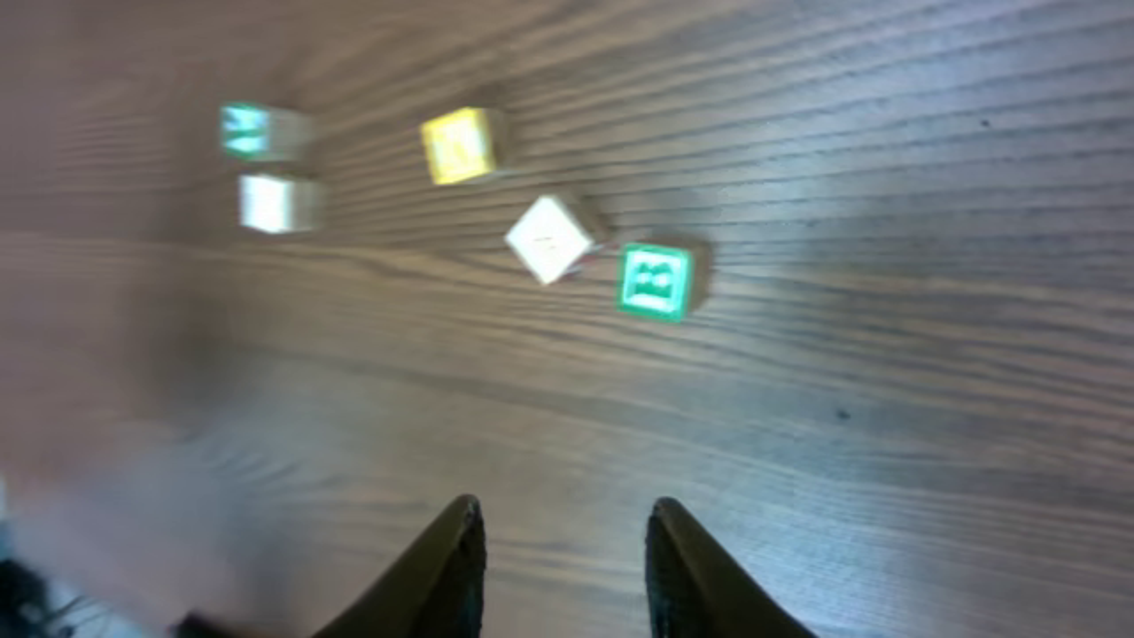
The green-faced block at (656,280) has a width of 3cm.
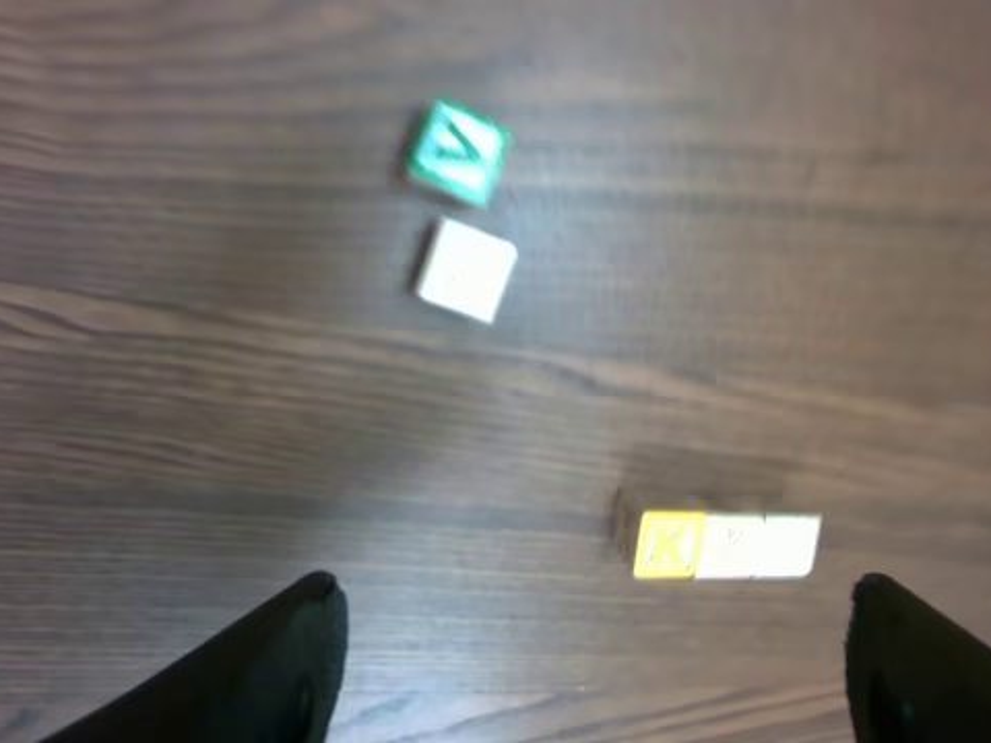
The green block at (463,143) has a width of 3cm.
